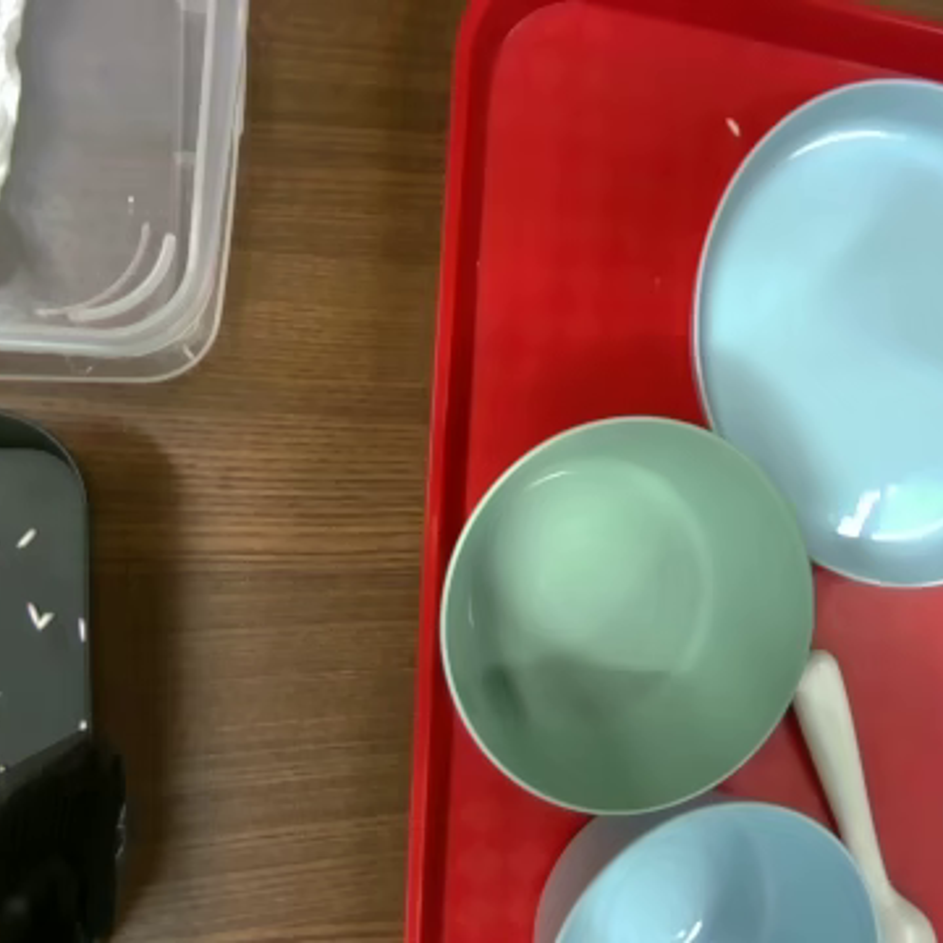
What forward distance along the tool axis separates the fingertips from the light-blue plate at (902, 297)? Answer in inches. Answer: 9.9 in
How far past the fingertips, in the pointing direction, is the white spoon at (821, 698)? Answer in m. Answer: 0.174 m
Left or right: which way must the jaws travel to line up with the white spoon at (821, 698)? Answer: Right
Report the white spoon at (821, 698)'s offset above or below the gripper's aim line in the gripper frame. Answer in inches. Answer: 5.5 in down
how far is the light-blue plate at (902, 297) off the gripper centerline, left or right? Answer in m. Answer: 0.137 m to the right
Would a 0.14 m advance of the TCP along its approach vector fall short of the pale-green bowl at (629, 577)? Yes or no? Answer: Yes
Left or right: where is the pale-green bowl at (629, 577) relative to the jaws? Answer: Right
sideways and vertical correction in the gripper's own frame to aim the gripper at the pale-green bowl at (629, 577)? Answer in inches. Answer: 1.2 in to the right, 3.6 in down
